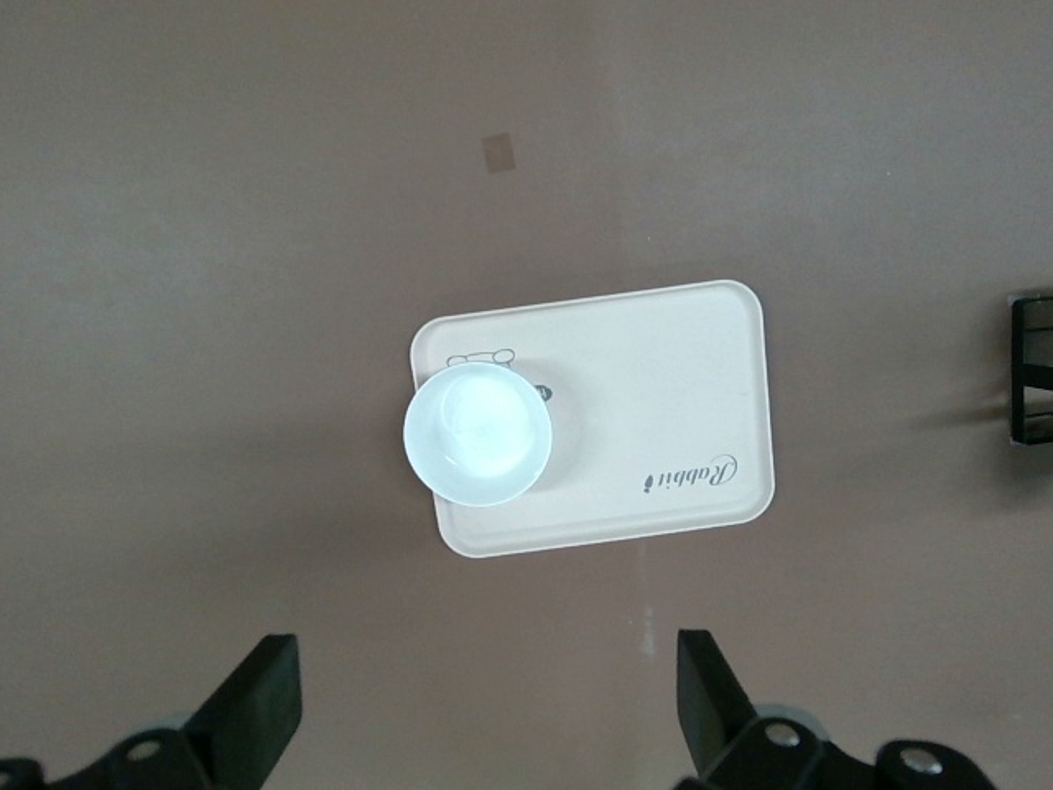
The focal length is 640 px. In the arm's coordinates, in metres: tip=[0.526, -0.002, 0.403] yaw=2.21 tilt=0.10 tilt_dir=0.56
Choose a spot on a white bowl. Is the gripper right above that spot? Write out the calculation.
White bowl: pixel (477, 433)
Where the gripper would land: (522, 393)
Offset right in the picture ~ -0.041 m
Offset up in the picture ~ -0.038 m
Picture right, in the arm's axes = (cos(yaw), sin(yaw)) = (cos(2.21), sin(2.21)) = (-0.597, 0.803)
Picture up, in the arm's axes = (-sin(yaw), cos(yaw)) = (-0.803, -0.597)
Move = offset right * picture right + offset up * picture up = -0.041 * (-0.597, 0.803) + (-0.038) * (-0.803, -0.597) = (0.055, -0.010) m
Goal = tip + move = (0.526, -0.002) + (0.055, -0.010) = (0.581, -0.012) m
Distance to move = sqrt(0.055**2 + (-0.010)**2) = 0.056 m
Lined up (within 0.02 m)? 0.056 >= 0.02, so no
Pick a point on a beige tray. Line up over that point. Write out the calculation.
Beige tray: pixel (658, 379)
Where the gripper would land: (522, 393)
Offset right in the picture ~ 0.120 m
Offset up in the picture ~ 0.003 m
Picture right, in the arm's axes = (cos(yaw), sin(yaw)) = (cos(2.21), sin(2.21)) = (-0.597, 0.803)
Picture up, in the arm's axes = (-sin(yaw), cos(yaw)) = (-0.803, -0.597)
Move = offset right * picture right + offset up * picture up = 0.120 * (-0.597, 0.803) + 0.003 * (-0.803, -0.597) = (-0.074, 0.095) m
Goal = tip + move = (0.526, -0.002) + (-0.074, 0.095) = (0.452, 0.093) m
Distance to move = sqrt((-0.074)**2 + 0.095**2) = 0.120 m
Lined up to begin with (within 0.02 m)? 0.120 >= 0.02, so no
